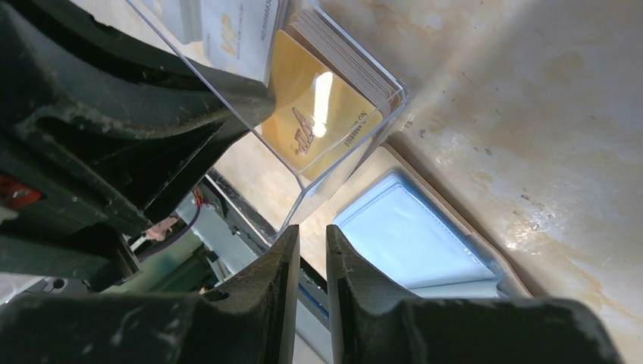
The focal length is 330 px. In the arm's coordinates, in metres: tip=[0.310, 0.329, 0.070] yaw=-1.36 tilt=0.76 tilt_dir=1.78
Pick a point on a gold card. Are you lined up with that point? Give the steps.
Gold card: at (322, 108)
Where the gripper would land if lowered straight down: (380, 169)
Gap right in the picture ≈ -0.018 m
Gap up in the picture ≈ 0.043 m
Picture right, in the arm's axes = (cos(yaw), sin(yaw)) = (cos(-1.36), sin(-1.36)) = (0.209, -0.978)
Picture up, in the arm's axes = (-sin(yaw), cos(yaw)) = (0.978, 0.209)
Move = gap right × picture right + gap up × picture up = -0.018 × (0.209, -0.978) + 0.043 × (0.978, 0.209) = (0.038, 0.027) m
Target = tip + move = (0.310, 0.329) + (0.038, 0.027) = (0.348, 0.356) m
Distance to move = √(0.038² + 0.027²) = 0.047 m
Lined up (within 0.02 m)? 0.047 ≥ 0.02, so no
